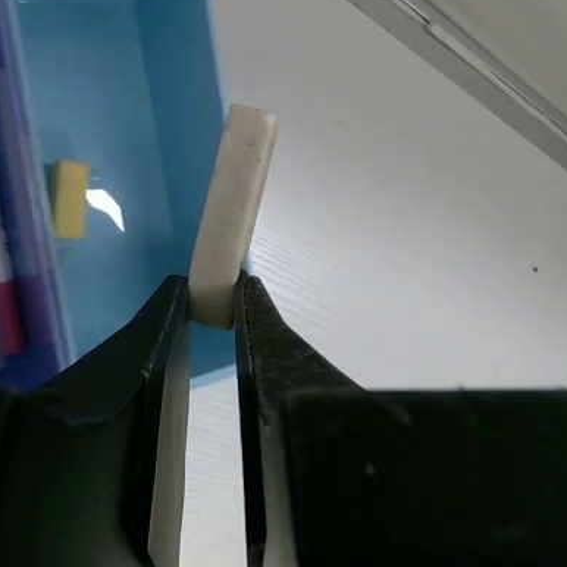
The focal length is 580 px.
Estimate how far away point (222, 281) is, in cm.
13.0
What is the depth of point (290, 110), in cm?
32.0
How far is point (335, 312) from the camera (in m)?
0.331
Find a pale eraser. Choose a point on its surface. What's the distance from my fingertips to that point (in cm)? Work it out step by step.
Where the fingertips would meet: pixel (213, 285), depth ≈ 14.9 cm
Pale eraser: pixel (229, 213), depth ≈ 13.4 cm
Forward = object depth − fingertip depth = 13.4 − 14.9 = -1.5 cm
Right of the fingertips ≈ 0.4 cm
Down from the fingertips ≈ -1.8 cm
Distance = √(forward² + right² + down²) = √((-1.5)² + 0.4² + (-1.8)²) = 2.4 cm
